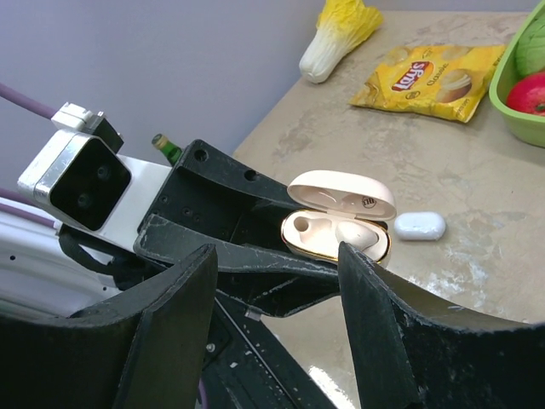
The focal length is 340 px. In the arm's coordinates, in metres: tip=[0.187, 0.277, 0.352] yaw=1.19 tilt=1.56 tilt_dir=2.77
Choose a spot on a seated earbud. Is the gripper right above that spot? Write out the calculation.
Seated earbud: pixel (352, 233)
Where the gripper would land: (299, 271)
Gap right in the image: about 0.031 m
Gap up in the image: about 0.008 m
Image right, in the arm's axes = (cos(yaw), sin(yaw)) = (cos(1.19), sin(1.19)) = (0.372, 0.928)
Image up, in the arm's axes = (-sin(yaw), cos(yaw)) = (-0.928, 0.372)
Move = gap right * image right + gap up * image up = 0.031 * (0.372, 0.928) + 0.008 * (-0.928, 0.372) = (0.004, 0.032) m
Goal = tip + move = (0.187, 0.277) + (0.004, 0.032) = (0.191, 0.309) m
Distance to move = sqrt(0.004^2 + 0.032^2) = 0.032 m
Lined up (within 0.02 m)? 0.032 >= 0.02, so no
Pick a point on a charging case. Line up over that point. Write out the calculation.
Charging case: pixel (356, 199)
Where the gripper would land: (299, 271)
Gap right in the image: about 0.037 m
Gap up in the image: about 0.021 m
Image right, in the arm's axes = (cos(yaw), sin(yaw)) = (cos(1.19), sin(1.19)) = (0.372, 0.928)
Image up, in the arm's axes = (-sin(yaw), cos(yaw)) = (-0.928, 0.372)
Move = gap right * image right + gap up * image up = 0.037 * (0.372, 0.928) + 0.021 * (-0.928, 0.372) = (-0.006, 0.042) m
Goal = tip + move = (0.187, 0.277) + (-0.006, 0.042) = (0.181, 0.319) m
Distance to move = sqrt((-0.006)^2 + 0.042^2) = 0.042 m
Lined up already (within 0.02 m)? 0.042 >= 0.02, so no
